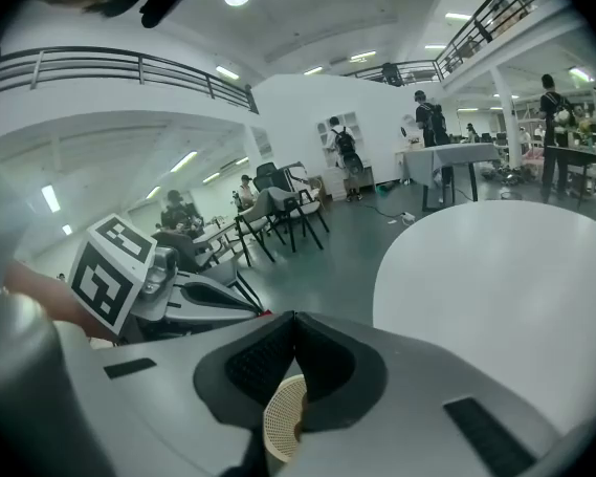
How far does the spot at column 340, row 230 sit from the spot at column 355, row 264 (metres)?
Straight line: 0.87 m.
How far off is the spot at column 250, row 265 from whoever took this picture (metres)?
Somewhere near 2.07 m.
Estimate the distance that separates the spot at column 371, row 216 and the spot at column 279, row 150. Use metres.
Approximately 3.33 m.
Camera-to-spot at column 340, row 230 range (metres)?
About 2.19 m.
